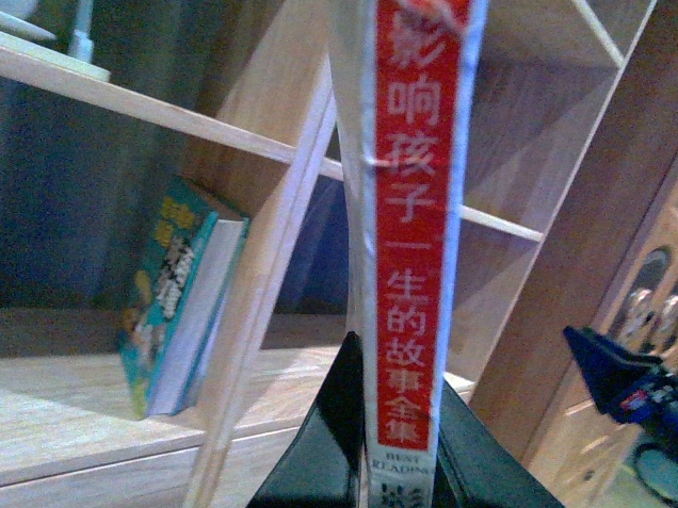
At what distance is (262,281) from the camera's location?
1.433 ft

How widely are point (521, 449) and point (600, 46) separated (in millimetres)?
815

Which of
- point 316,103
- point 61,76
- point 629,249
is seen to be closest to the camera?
point 61,76

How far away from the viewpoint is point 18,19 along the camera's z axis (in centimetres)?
29.4

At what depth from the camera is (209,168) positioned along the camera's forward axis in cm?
53.5

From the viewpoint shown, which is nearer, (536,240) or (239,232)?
(239,232)

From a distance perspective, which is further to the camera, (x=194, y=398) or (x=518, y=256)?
(x=518, y=256)

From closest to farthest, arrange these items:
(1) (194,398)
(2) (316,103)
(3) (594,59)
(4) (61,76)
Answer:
(4) (61,76) < (2) (316,103) < (1) (194,398) < (3) (594,59)

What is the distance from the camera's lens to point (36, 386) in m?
0.455

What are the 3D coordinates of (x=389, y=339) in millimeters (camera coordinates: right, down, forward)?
(7, 12, 60)

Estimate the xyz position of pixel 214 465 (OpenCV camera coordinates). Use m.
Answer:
(-0.147, 0.252, 0.499)

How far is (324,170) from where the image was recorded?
0.434m

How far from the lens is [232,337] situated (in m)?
0.456

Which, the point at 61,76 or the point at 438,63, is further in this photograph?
the point at 61,76

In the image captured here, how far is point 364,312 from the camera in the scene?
0.197 ft

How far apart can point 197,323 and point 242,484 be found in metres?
0.243

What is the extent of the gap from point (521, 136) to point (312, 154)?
2.013 feet

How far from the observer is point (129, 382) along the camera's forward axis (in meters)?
0.502

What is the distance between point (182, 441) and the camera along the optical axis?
45.7cm

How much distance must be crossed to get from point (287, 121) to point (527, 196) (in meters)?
0.603

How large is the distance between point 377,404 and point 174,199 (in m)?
0.499

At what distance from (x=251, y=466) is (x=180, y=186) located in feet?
1.191

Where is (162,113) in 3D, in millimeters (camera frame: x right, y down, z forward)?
(-134, -107, 322)
